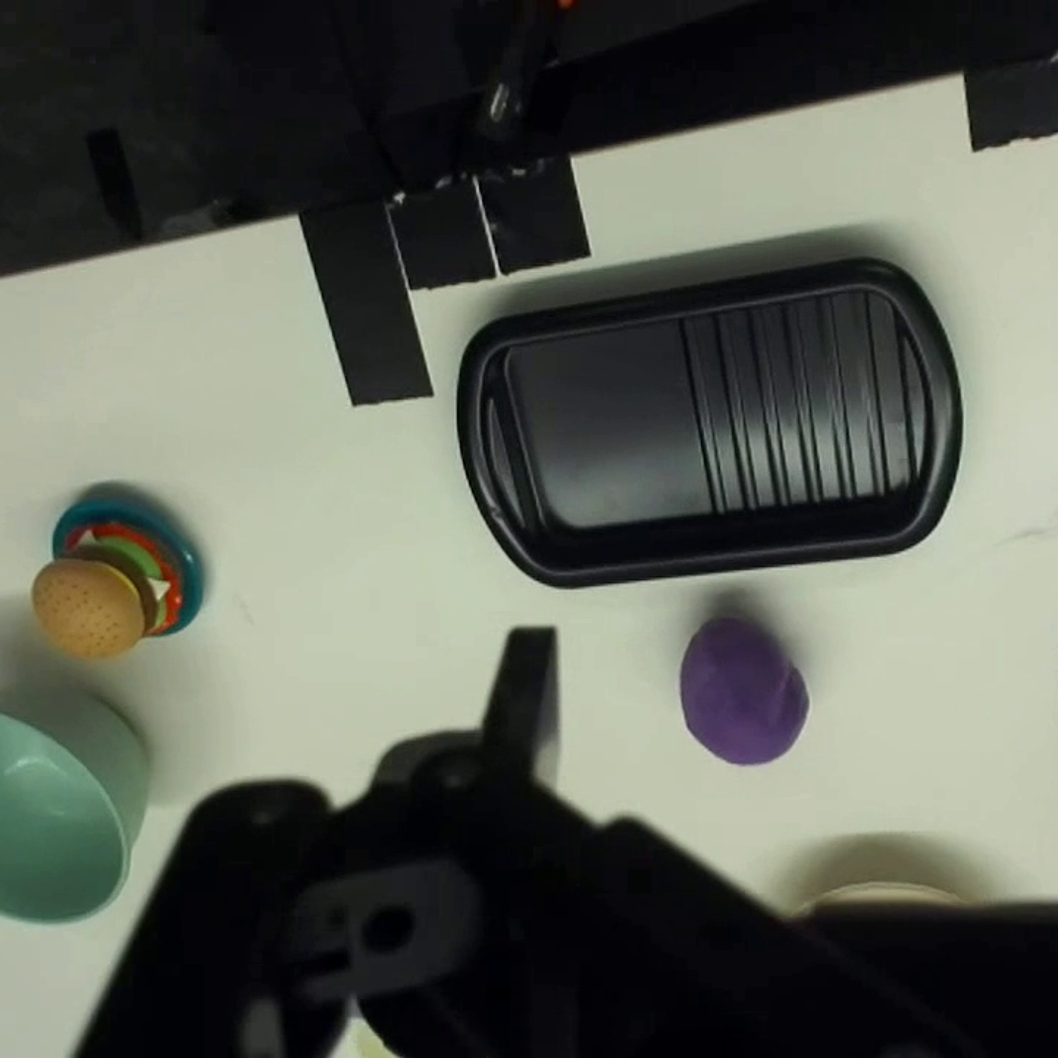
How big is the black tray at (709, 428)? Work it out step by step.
Actual size ≈ 26.1 cm
Opposite edges: (465, 467), (958, 393)
Apparent size = √((958 − 465)² + (467 − 393)²) = 499 px
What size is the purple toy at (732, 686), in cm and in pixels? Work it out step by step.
Actual size ≈ 7.8 cm
Opposite edges: (690, 643), (791, 745)
Apparent size = √((791 − 690)² + (745 − 643)²) = 144 px
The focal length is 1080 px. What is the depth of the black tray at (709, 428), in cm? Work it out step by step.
Distance = focal length × actual size / apparent size = 1080 × 26.1 / 499 = 56.5 cm
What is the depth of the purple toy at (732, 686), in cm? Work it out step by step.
Distance = focal length × actual size / apparent size = 1080 × 7.8 / 144 = 58.5 cm
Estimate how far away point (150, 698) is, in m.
0.74
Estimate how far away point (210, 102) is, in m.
1.40
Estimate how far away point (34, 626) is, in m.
0.73
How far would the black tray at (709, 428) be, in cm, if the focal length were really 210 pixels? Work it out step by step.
Distance = focal length × actual size / apparent size = 210 × 26.1 / 499 = 11.0 cm
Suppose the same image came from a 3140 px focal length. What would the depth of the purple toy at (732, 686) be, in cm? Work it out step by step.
Distance = focal length × actual size / apparent size = 3140 × 7.8 / 144 = 170.1 cm
